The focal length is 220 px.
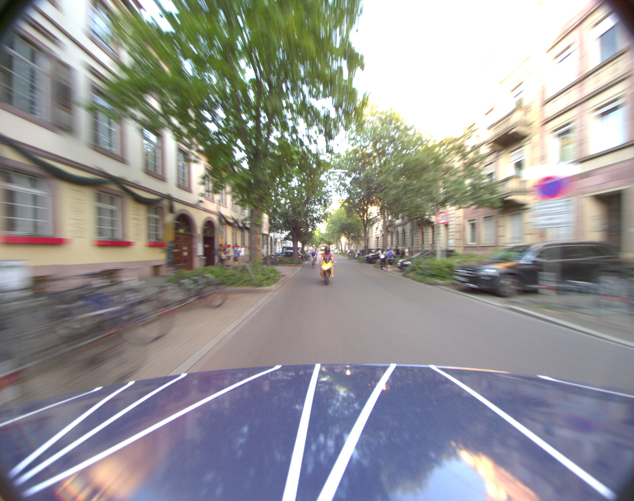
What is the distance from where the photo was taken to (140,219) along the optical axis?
10.4 meters

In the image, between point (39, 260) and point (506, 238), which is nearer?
point (39, 260)

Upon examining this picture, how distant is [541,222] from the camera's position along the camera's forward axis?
538 centimetres

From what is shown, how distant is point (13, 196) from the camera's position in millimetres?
6297

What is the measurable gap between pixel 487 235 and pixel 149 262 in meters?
20.5

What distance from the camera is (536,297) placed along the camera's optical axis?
23.5 feet

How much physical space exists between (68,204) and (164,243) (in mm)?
4590

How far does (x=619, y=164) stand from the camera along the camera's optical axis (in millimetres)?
8426

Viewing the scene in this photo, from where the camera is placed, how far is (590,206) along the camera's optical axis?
371 inches

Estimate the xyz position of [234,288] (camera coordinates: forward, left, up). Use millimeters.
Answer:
(8449, 3184, -1334)

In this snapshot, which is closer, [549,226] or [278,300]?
[549,226]

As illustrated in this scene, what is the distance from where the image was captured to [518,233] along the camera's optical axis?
12757mm

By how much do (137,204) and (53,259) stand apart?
3854 mm

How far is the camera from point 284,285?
35.0ft

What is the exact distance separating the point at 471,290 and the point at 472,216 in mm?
12090

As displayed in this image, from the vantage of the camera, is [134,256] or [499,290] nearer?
[499,290]

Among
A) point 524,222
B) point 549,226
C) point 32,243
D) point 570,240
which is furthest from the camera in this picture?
point 524,222

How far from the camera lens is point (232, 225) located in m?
20.6

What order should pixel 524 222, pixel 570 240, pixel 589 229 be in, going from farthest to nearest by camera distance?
1. pixel 524 222
2. pixel 570 240
3. pixel 589 229

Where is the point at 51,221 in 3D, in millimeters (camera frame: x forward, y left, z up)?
(7014, 8385, 991)

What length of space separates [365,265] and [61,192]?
67.7 feet

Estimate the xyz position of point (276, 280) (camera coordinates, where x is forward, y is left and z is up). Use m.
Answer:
(9.43, 1.78, -1.15)

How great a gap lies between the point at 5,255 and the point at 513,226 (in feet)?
69.3
